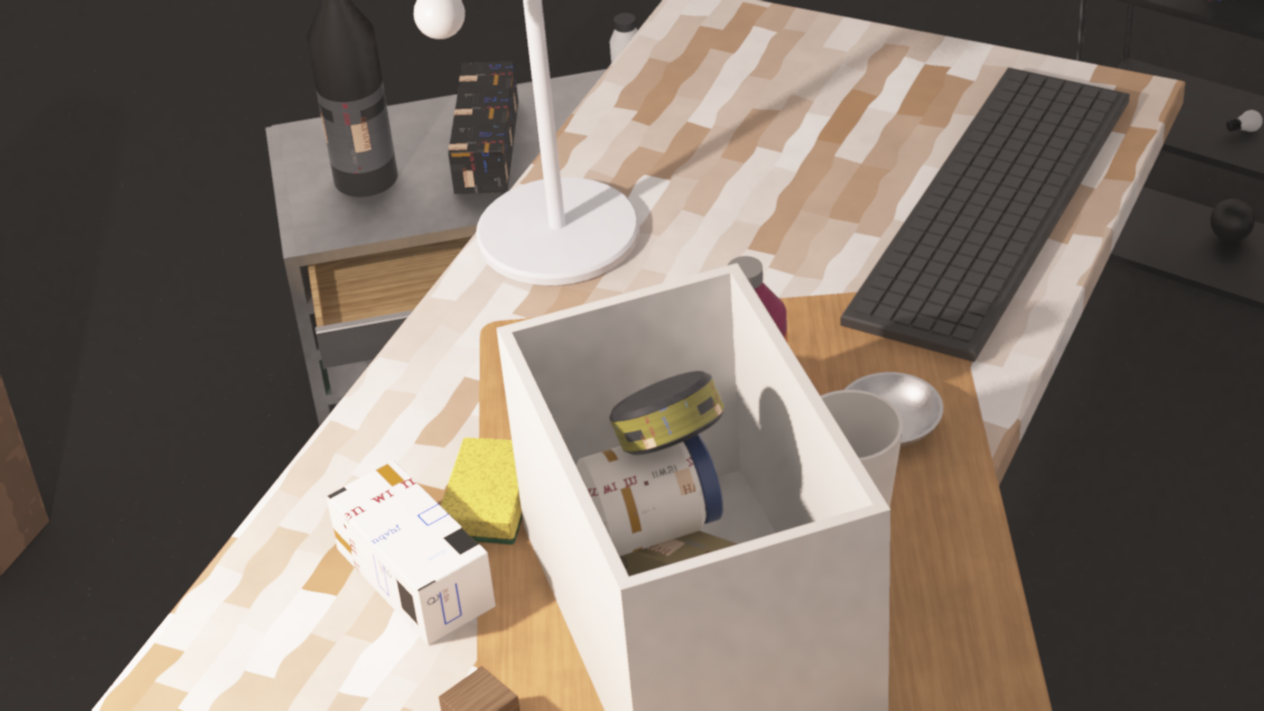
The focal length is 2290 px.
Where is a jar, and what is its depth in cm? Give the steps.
Location: (653, 493)
Edges: (641, 455), (668, 540)
Size in pixels = sqrt((668 - 641)^2 + (540 - 455)^2) = 89 px
Physical size: about 7.0 cm
Depth = focal length * physical size / size in pixels = 2290 * 7.0 / 89 = 180.1 cm
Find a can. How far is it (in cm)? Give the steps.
Location: (666, 412)
Edges: (615, 434), (718, 391)
Size in pixels = sqrt((718 - 615)^2 + (434 - 391)^2) = 112 px
Physical size: about 8.4 cm
Depth = focal length * physical size / size in pixels = 2290 * 8.4 / 112 = 171.8 cm
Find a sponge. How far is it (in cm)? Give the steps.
Location: (485, 491)
Edges: (446, 487), (518, 493)
Size in pixels = sqrt((518 - 446)^2 + (493 - 487)^2) = 72 px
Physical size: about 6.3 cm
Depth = focal length * physical size / size in pixels = 2290 * 6.3 / 72 = 200.4 cm
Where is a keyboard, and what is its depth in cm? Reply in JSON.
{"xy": [986, 215], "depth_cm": 217.7}
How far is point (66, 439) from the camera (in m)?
3.40
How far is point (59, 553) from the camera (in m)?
3.23
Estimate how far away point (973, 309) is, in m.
2.07
